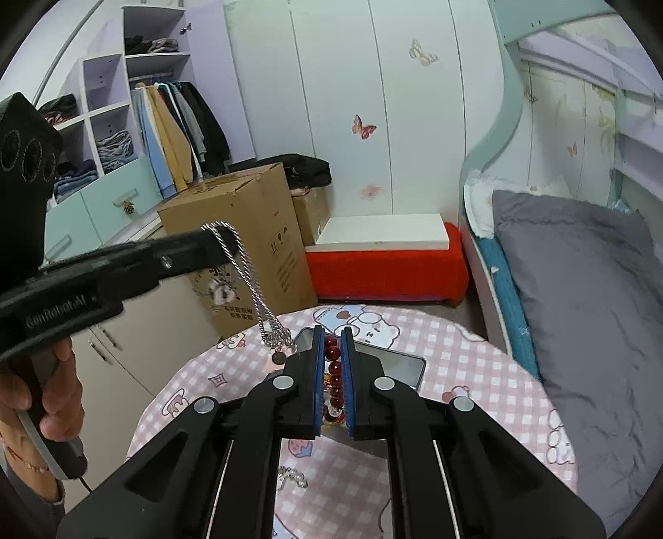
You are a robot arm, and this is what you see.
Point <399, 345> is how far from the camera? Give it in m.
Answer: 0.319
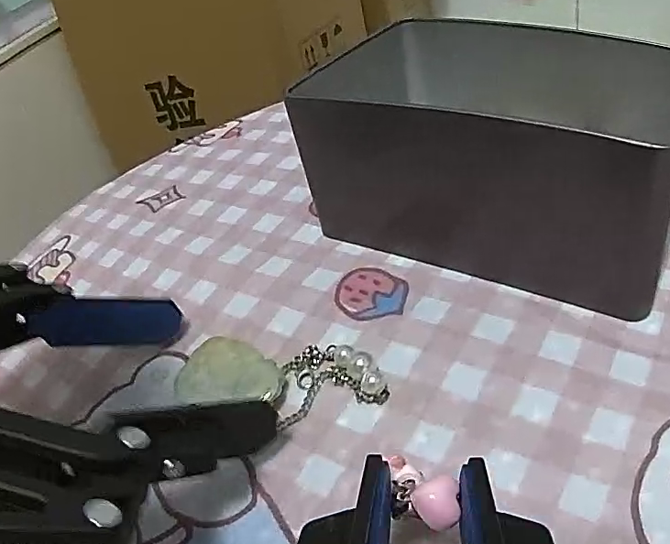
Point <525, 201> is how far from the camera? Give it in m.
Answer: 0.171
